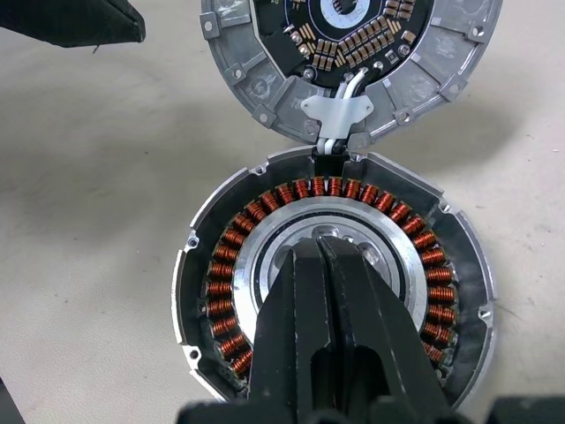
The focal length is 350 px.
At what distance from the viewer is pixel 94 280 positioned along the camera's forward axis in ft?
0.503

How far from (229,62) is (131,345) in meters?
0.117

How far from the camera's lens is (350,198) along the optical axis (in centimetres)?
13.1

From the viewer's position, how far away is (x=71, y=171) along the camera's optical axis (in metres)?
0.181

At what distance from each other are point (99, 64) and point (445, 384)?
0.246 meters

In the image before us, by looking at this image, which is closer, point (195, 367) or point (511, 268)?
point (195, 367)

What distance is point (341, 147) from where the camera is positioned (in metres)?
0.130

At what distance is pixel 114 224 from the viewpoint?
6.49 inches

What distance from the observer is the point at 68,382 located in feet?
0.443

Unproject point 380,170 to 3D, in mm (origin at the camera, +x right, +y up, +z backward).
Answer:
(39, 16, -131)

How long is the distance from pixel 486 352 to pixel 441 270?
27mm

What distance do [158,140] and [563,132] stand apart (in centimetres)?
20.3

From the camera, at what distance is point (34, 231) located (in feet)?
0.548

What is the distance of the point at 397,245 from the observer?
0.120 m

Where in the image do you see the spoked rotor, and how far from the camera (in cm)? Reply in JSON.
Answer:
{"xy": [287, 236], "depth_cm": 12.5}

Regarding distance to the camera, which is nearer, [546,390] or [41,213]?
[546,390]

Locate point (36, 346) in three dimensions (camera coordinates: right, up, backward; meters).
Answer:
(-0.100, -0.055, -0.142)

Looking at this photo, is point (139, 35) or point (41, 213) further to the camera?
point (41, 213)
